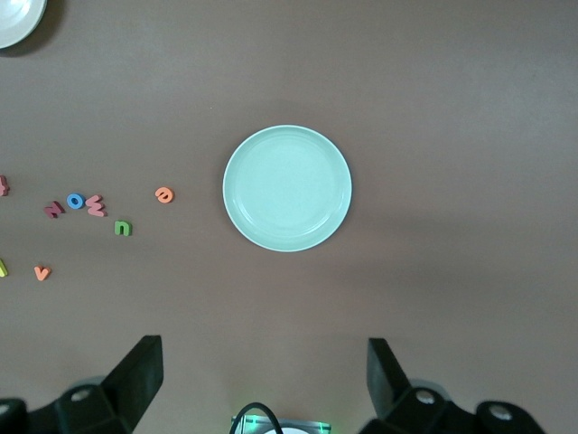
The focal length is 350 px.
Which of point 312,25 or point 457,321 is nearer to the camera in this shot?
point 312,25

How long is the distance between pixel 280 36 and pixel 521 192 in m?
0.454

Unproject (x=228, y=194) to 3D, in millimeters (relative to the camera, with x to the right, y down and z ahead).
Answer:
(-97, -37, 545)

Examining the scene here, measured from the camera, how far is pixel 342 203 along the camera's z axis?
0.554 metres

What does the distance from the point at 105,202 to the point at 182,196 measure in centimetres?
13.0

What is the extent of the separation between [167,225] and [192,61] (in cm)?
26.0

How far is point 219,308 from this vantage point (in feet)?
2.040

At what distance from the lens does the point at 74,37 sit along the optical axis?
50.7 cm

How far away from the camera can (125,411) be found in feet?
0.381

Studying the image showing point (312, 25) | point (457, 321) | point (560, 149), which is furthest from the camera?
point (457, 321)

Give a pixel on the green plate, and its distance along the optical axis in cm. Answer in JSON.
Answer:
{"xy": [287, 188], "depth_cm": 56.0}

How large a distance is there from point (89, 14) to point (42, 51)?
0.299 ft

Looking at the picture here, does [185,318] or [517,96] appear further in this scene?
[185,318]

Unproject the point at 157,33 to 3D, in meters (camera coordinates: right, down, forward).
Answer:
(-0.195, -0.269, 0.505)

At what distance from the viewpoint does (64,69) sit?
51.8 cm

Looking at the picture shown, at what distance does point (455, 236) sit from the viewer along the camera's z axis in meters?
0.585

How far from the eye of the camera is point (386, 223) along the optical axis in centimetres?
58.0

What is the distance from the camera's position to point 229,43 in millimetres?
509
